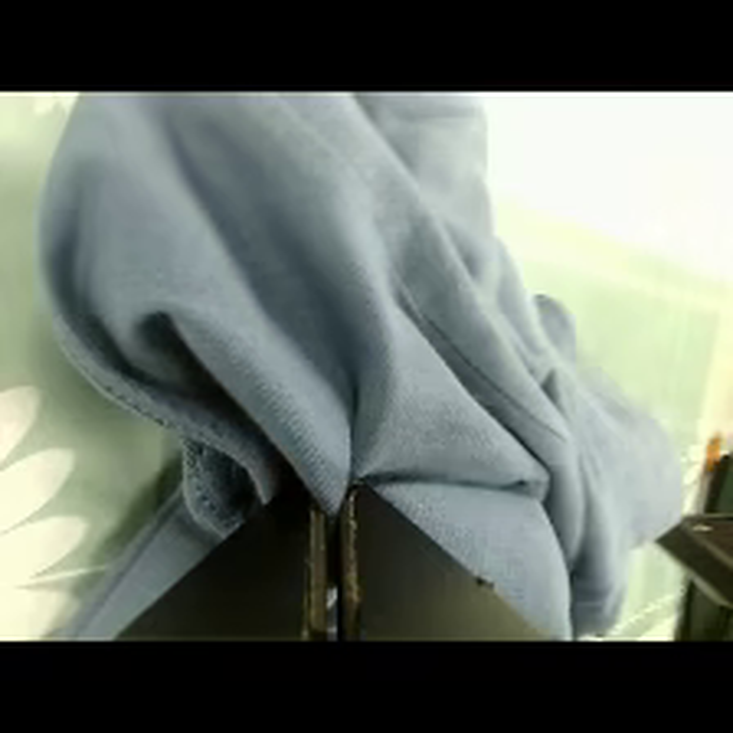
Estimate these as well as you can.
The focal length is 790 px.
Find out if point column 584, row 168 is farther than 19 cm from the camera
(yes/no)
yes
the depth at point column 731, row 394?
Looks like 64.2 cm.
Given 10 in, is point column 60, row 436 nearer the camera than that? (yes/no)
yes
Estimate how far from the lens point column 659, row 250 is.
It's 48.2 cm away.
